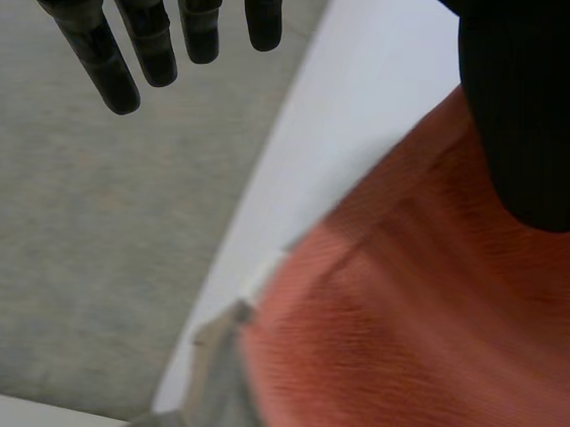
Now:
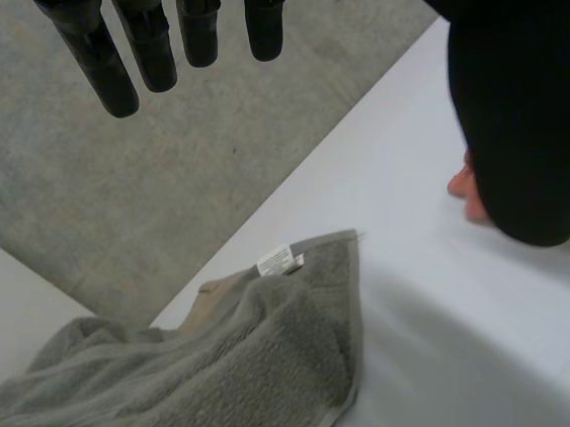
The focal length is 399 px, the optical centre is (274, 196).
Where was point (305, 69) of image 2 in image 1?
[236, 7]
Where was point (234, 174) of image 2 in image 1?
[194, 172]
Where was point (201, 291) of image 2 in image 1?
[196, 344]
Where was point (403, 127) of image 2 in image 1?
[396, 14]
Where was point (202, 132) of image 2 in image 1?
[133, 131]
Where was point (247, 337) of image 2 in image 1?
out of view
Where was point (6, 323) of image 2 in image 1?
out of view
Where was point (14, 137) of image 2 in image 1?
out of view
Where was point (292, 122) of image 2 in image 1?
[244, 82]
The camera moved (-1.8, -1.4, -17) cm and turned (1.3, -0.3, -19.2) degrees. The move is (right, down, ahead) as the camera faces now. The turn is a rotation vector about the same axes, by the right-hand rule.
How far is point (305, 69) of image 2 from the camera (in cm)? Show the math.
In image 1: (236, 7)
Lens distortion: small
With the camera's turn undone = (236, 7) rotated by (-1.3, 0.3, 19.2) degrees = (301, 16)
Parallax in y = 16 - 69 = -53 px
Pixels from centre = 16 - 196 = -180 px
Depth = (focal length * move down - pixels from centre * move ahead) / parallax = (399 * (-1.4) - (-180) * (-17)) / (-53) = (-558.6 - 3060) / (-53) = -3618.6 / (-53) = 68.3 cm
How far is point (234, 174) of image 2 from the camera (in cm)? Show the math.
In image 1: (194, 172)
Lens distortion: small
With the camera's turn undone = (194, 172) rotated by (-1.3, 0.3, 19.2) degrees = (207, 156)
Parallax in x = 207 - 234 = -27 px
Pixels from centre = 207 - 274 = -67 px
Depth = (focal length * move right - pixels from centre * move ahead) / parallax = (399 * (-1.8) - (-67) * (-17)) / (-27) = (-718.2 - 1139) / (-27) = -1857.2 / (-27) = 68.8 cm
